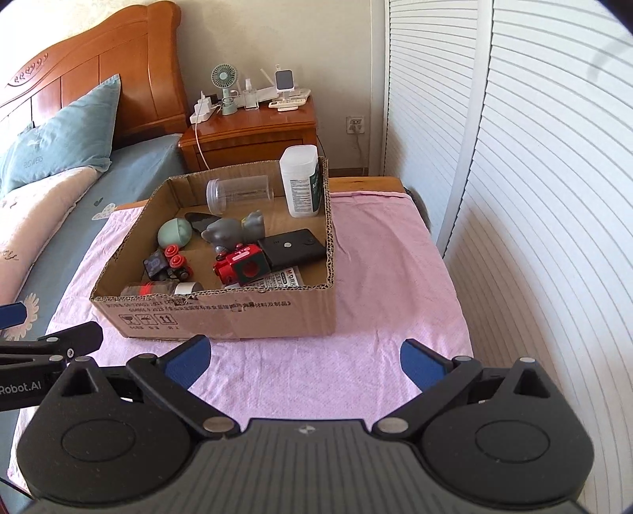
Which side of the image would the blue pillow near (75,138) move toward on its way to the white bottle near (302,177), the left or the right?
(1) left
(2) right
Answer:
(2) right
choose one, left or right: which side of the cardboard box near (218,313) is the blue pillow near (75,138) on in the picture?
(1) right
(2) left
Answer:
(2) left
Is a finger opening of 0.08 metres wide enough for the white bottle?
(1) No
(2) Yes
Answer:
(2) Yes
